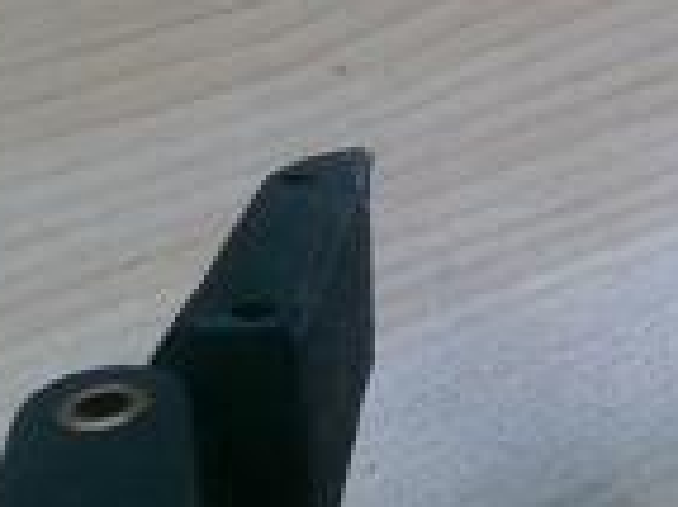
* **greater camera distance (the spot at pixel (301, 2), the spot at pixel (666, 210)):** spot at pixel (301, 2)
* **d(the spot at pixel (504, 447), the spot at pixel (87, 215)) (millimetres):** 75
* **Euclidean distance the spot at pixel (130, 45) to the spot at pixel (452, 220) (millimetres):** 70
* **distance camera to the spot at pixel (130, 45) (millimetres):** 186
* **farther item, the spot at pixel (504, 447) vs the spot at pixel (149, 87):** spot at pixel (149, 87)
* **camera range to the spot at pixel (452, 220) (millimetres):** 154
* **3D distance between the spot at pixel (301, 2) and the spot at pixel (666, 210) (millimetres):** 78
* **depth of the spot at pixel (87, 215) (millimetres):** 166
